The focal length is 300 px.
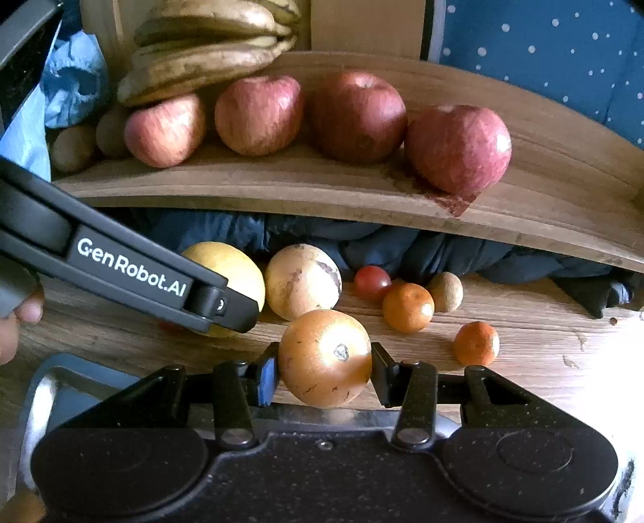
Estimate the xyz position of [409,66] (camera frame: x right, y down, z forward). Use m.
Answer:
(0.063, -0.160, 0.180)

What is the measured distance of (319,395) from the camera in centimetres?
12.0

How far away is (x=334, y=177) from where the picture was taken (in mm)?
184

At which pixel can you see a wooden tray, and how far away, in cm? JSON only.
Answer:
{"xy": [542, 168], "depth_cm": 20.8}

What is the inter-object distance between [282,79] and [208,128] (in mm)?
71

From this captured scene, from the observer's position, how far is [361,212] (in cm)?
17.2

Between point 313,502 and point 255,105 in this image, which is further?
point 255,105

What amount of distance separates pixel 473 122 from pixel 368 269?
11.5cm

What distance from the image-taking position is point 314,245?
0.206 metres

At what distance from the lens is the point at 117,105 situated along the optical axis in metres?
0.191

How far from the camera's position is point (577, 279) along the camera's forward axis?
7.74 inches

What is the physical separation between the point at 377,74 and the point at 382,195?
10.7cm

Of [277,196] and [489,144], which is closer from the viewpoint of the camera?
[489,144]

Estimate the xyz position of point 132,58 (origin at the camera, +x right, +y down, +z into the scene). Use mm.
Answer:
(-163, -185, 163)

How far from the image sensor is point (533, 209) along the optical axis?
173 millimetres

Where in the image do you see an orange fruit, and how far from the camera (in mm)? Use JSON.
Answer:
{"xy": [325, 359], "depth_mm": 119}

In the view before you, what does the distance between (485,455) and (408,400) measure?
28 millimetres

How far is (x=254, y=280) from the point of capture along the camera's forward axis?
0.171 m

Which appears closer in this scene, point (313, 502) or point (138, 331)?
point (313, 502)
